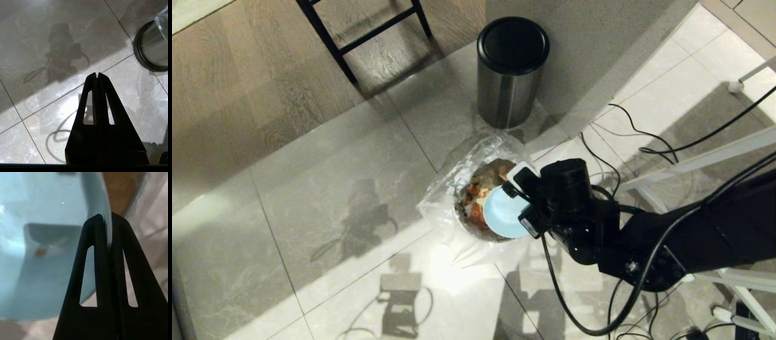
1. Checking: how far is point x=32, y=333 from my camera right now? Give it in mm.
519 millimeters
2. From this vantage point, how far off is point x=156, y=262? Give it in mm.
517 millimeters
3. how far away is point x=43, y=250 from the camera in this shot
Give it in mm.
184 millimeters
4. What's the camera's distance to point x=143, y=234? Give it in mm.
495 millimeters
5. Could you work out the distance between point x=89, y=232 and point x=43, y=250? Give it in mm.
70 millimeters
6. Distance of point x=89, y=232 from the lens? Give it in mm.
121 millimeters
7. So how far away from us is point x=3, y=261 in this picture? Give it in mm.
180 millimeters
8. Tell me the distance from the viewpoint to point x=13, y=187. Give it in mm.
167 millimeters
